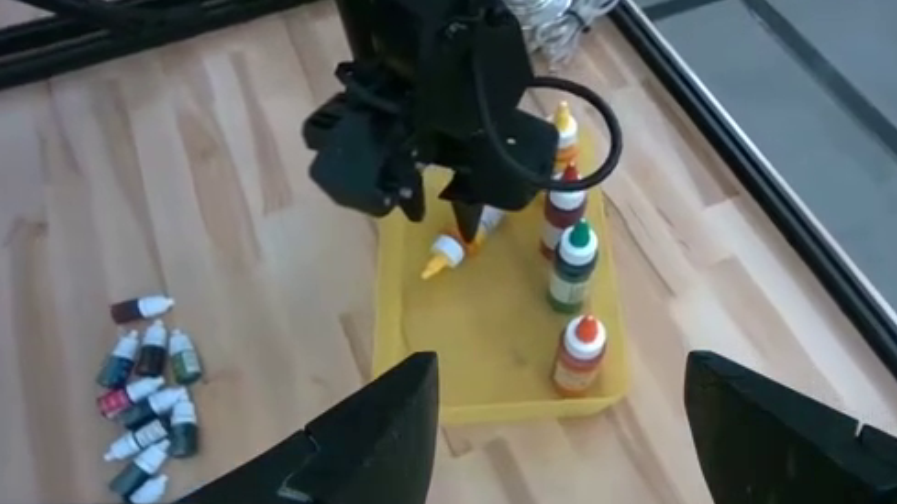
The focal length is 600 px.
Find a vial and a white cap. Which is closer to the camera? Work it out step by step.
Vial: at (120, 361), depth ≈ 47.7 cm
White cap: at (147, 490), depth ≈ 43.3 cm
Comparison: 43.3 < 47.7
Answer: white cap
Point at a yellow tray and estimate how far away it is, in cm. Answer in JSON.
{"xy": [474, 314], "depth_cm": 52.0}
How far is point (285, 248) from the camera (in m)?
0.547
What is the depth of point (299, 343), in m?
0.504
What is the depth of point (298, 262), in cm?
54.0
